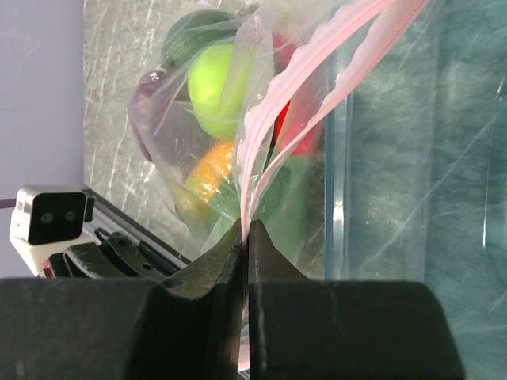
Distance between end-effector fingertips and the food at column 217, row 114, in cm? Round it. about 12 centimetres
